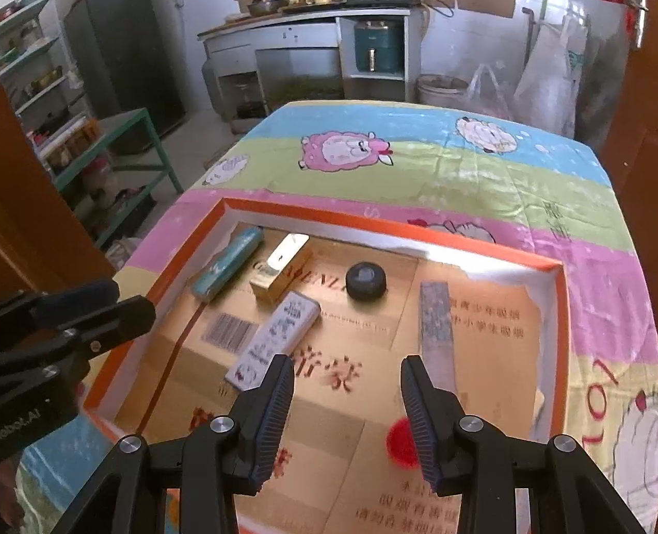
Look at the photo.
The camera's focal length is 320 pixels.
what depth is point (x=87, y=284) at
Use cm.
Estimated at 14.5 cm.
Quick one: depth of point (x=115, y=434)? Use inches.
Point (x=115, y=434) sits about 6.3 in away.
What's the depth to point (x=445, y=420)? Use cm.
7.7 cm.
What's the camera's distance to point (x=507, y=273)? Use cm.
About 21.4 cm.
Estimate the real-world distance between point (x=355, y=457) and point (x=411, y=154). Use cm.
~32.4 cm
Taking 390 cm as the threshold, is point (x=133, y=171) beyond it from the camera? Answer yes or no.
No.
